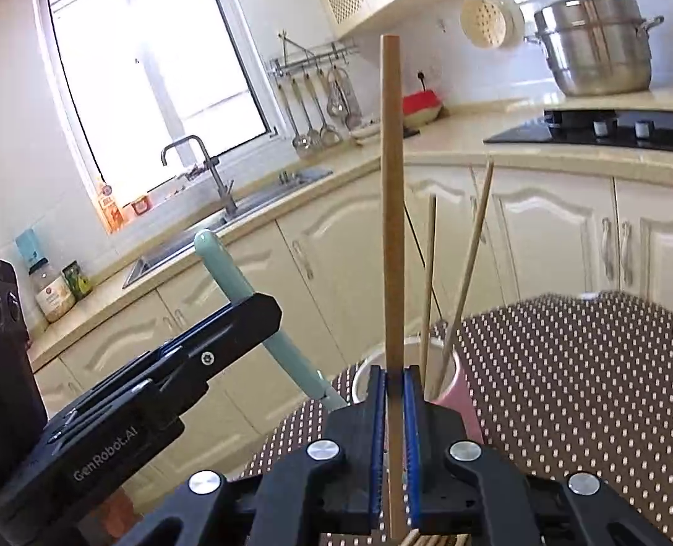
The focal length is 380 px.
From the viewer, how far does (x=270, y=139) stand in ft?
4.808

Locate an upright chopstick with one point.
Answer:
[392,247]

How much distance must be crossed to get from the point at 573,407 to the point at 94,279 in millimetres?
1539

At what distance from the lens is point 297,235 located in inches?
42.15

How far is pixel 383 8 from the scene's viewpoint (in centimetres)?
108.6

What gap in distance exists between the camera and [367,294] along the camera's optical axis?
1228 millimetres

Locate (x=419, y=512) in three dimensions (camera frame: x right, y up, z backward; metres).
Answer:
(0.015, -0.047, -0.064)

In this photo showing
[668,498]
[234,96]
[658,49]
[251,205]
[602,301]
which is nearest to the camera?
[668,498]

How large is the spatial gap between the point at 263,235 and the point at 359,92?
0.889 metres

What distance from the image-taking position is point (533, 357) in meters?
0.308

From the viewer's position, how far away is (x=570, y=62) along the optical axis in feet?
1.837

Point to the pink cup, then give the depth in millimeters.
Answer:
(463, 389), 213 millimeters

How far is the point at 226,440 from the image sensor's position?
3.734 feet

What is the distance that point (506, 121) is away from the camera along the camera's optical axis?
3.137 ft

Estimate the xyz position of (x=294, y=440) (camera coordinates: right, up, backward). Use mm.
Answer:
(-44, -159, -341)

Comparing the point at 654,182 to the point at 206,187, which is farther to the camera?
the point at 206,187

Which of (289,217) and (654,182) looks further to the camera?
(289,217)

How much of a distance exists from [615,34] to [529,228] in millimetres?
455

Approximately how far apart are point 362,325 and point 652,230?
3.057 feet
